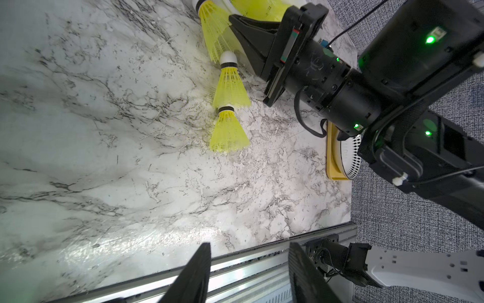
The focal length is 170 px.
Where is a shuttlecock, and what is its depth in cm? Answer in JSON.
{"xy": [229, 139], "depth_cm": 27.4}
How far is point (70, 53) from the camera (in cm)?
17.5
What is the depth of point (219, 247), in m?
0.29
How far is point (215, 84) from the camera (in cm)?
28.4
